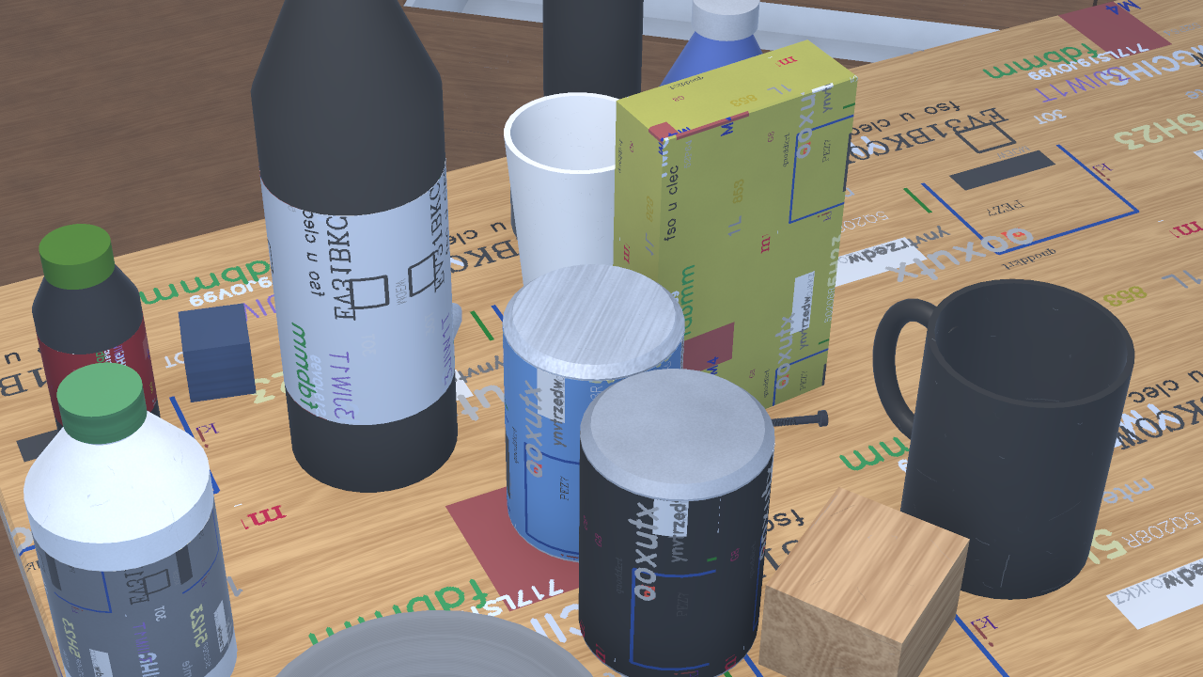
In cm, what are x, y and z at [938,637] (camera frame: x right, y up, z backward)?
(13.7, -12.1, -79.8)

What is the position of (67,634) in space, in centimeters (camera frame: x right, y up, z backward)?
(-20.3, -11.2, -74.5)

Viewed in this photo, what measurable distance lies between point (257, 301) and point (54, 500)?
281 millimetres

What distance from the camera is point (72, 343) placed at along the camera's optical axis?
84.2cm

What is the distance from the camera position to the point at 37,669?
1908 mm

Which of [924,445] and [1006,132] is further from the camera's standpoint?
[1006,132]

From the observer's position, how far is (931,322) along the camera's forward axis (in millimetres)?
798

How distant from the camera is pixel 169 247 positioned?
3.315ft

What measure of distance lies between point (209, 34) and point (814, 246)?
6.998 feet

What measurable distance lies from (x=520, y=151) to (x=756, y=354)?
14.6cm

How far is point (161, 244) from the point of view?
8.050 ft

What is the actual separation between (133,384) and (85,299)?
146 millimetres

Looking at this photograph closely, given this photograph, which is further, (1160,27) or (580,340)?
(1160,27)

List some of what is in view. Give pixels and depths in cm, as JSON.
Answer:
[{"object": "can", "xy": [673, 523], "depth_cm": 72.3}, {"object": "box", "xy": [742, 211], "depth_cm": 83.1}]

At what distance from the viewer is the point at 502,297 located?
981 mm

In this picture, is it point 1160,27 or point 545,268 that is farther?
point 1160,27

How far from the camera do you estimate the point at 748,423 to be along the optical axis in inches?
29.24

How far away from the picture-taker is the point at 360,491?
869 mm
